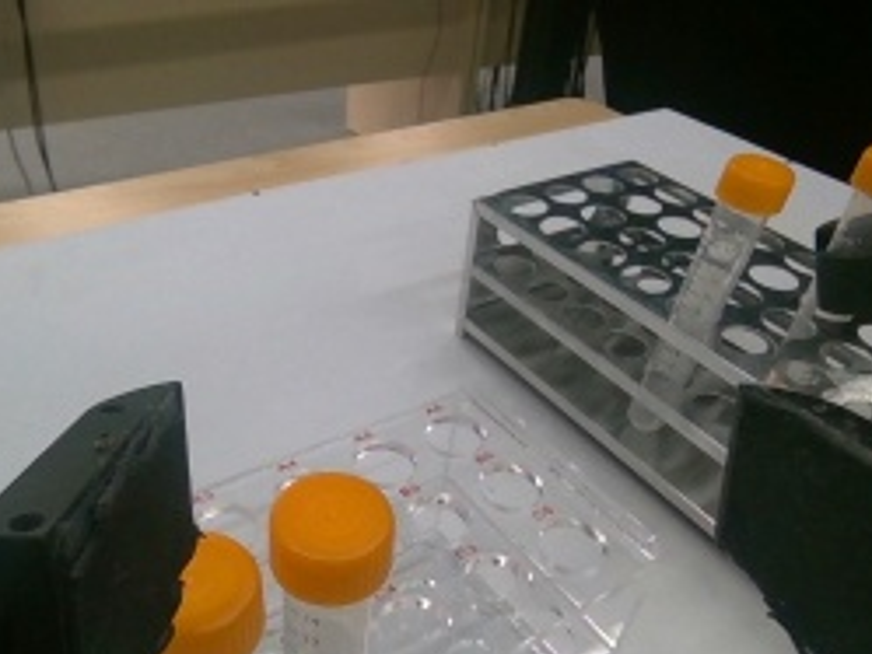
the orange cap @ (330,515) z-depth:
4.9 inches
the orange cap @ (330,515) width across:
0.8 inches
